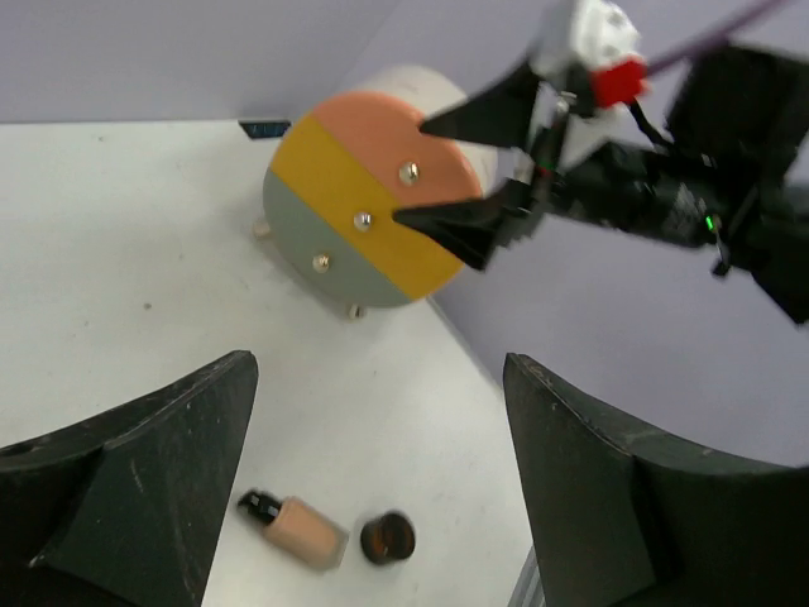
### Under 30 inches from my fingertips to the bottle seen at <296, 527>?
yep

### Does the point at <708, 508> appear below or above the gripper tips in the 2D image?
below

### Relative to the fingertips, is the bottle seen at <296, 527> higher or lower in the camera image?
lower

